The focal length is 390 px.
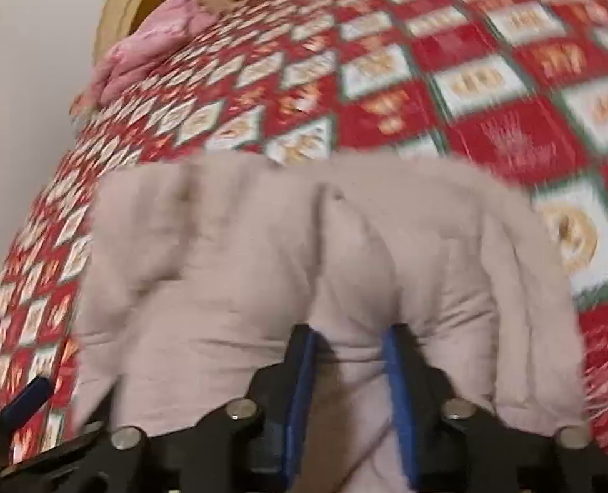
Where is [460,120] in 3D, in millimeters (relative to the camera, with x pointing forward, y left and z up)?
(294, -131, 108)

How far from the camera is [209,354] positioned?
135mm

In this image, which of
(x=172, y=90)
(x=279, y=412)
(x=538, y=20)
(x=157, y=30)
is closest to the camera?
(x=279, y=412)

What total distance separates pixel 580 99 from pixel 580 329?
205 millimetres

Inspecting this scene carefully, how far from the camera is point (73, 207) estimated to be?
26.72 inches

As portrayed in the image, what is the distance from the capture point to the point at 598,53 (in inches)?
10.04

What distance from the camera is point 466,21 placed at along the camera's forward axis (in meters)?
0.40

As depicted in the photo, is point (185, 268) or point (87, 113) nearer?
point (185, 268)

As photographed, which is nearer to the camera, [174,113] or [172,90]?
[174,113]

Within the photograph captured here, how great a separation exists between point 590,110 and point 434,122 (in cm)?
13.8

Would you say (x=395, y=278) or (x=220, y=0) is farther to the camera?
(x=220, y=0)

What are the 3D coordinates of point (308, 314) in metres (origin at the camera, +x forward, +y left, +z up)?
(0.136, -0.002, -0.024)

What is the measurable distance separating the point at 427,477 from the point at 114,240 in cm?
17.8

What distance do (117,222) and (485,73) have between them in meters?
0.34

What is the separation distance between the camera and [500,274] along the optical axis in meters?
0.13

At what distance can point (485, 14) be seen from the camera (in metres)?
0.39

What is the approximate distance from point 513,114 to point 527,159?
2.25 inches

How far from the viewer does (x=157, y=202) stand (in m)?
0.18

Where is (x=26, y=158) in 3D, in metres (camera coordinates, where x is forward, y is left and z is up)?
(1.763, 1.638, 0.495)

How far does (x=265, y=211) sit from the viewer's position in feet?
0.52

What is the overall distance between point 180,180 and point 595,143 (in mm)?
272

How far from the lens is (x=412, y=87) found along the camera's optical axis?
359mm

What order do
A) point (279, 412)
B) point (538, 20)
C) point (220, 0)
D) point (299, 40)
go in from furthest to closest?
point (220, 0) → point (299, 40) → point (538, 20) → point (279, 412)
